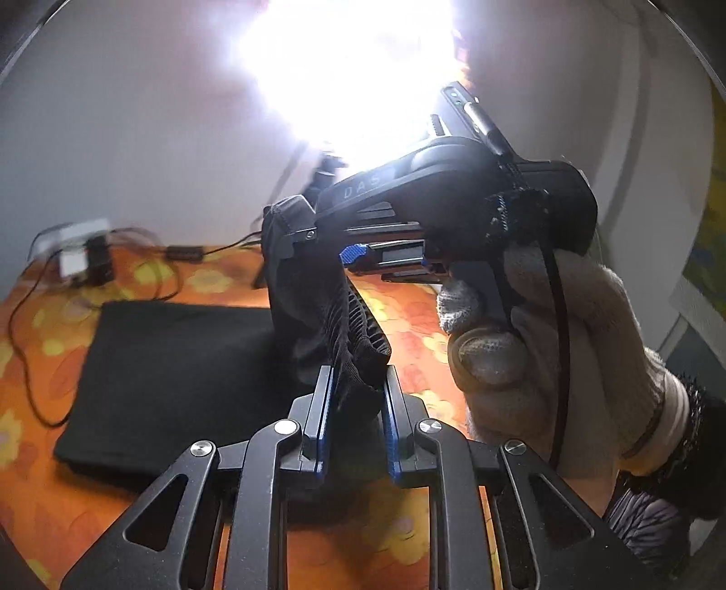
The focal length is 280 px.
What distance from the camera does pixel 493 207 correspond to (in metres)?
0.090

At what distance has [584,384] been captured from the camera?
80mm

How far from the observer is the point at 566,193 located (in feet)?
0.244

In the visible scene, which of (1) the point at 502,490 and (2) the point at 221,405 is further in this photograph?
(2) the point at 221,405

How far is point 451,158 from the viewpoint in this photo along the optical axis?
8.5 cm

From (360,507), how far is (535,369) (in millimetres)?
155

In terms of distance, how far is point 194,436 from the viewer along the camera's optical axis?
0.168 meters

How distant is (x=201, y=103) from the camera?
0.282 meters

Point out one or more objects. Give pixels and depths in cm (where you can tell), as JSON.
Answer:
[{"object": "orange flowered cover", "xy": [404, 541], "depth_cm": 14.4}, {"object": "lamp", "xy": [359, 58]}, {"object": "black pants", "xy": [182, 373], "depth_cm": 21.2}]

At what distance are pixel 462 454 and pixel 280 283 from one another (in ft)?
0.539

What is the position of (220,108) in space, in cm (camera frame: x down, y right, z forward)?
(-28.6, -20.3, 30.2)

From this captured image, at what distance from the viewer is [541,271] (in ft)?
0.307

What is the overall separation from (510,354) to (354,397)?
66 millimetres

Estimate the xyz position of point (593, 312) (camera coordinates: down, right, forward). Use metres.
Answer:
(0.004, 0.094, 0.082)

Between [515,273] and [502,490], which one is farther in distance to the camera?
[515,273]

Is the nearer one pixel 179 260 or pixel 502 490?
pixel 502 490

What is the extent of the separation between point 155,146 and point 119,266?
0.189m

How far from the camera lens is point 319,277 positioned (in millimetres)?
185
